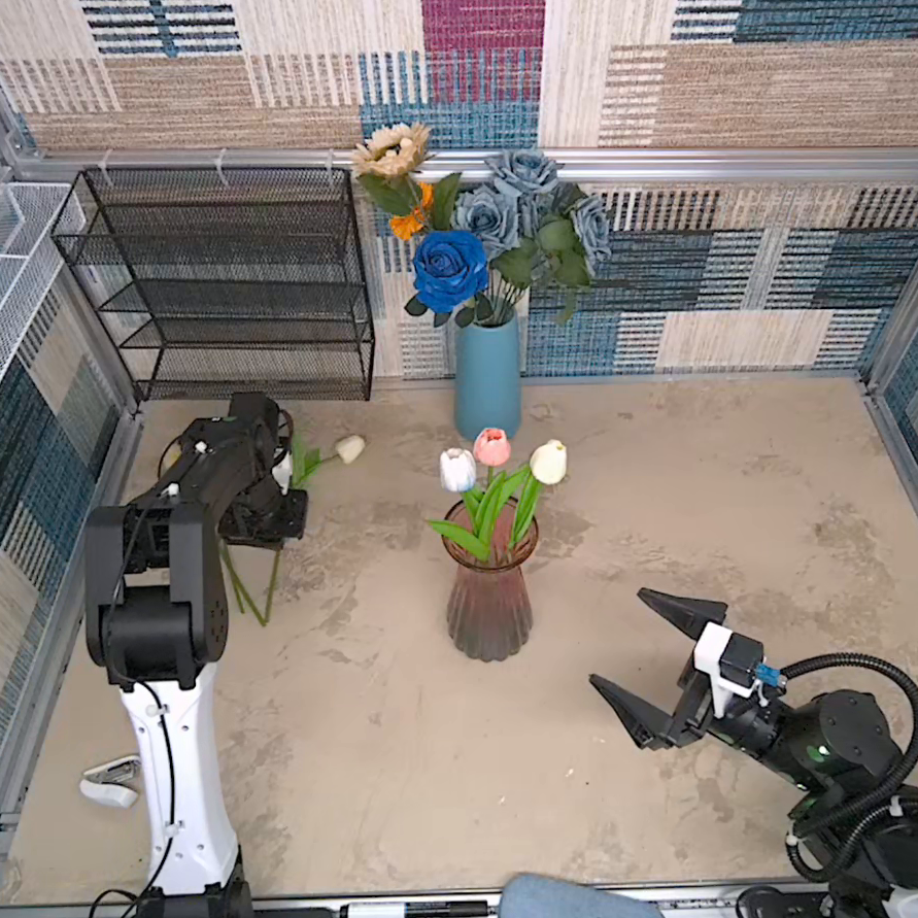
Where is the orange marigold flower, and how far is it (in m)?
(405, 227), 0.960 m
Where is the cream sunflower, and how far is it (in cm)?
(391, 153), 86.9 cm
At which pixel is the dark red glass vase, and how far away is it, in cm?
(489, 620), 87.0 cm
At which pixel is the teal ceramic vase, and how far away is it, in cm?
(488, 372), 106.8 cm
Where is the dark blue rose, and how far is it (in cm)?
(452, 267), 71.7 cm
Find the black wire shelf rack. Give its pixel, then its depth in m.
(209, 284), 1.128 m
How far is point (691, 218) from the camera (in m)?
1.078
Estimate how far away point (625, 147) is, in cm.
98.5
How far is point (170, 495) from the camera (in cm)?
63.8
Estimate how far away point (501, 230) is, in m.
0.907
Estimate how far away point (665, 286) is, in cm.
116.3
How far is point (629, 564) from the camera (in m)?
1.032
